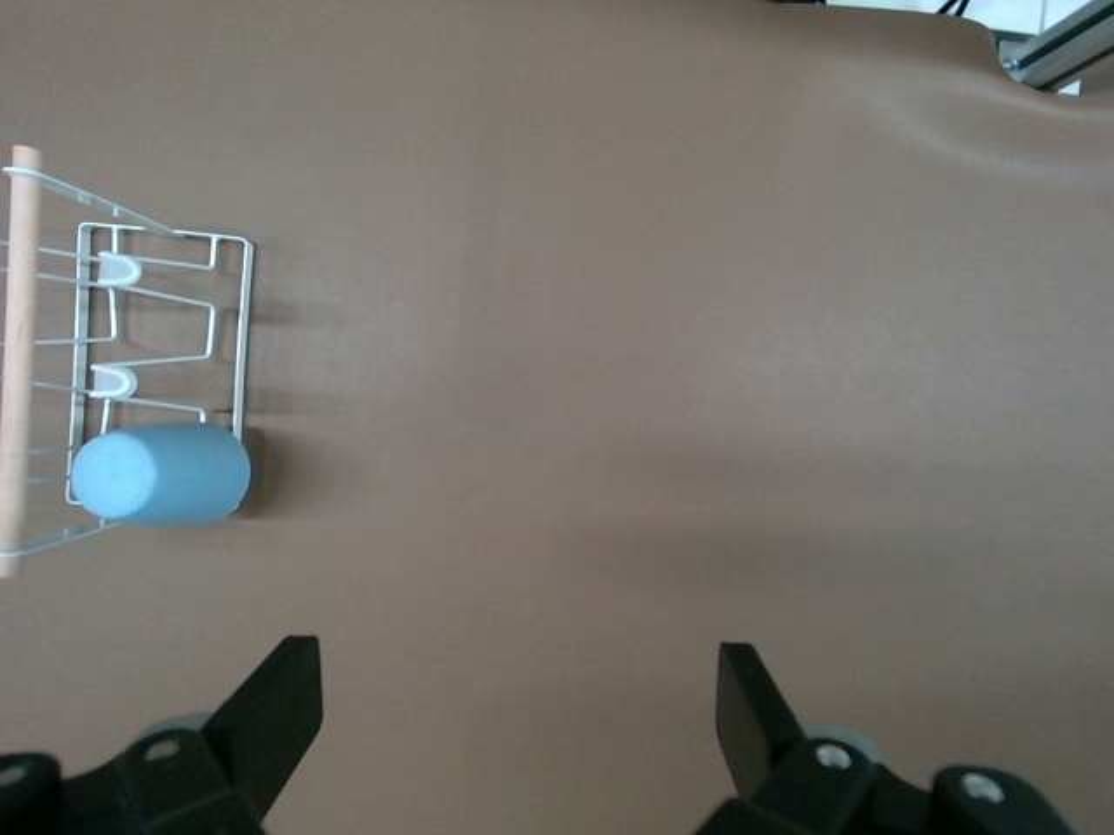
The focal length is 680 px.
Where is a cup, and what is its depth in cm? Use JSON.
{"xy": [162, 474], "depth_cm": 41.5}
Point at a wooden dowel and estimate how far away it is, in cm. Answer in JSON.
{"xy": [23, 350], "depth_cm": 38.5}
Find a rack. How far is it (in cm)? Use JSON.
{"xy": [228, 313], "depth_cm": 55.3}
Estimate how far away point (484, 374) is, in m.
0.573
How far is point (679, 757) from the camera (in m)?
0.608
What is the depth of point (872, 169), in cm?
58.9
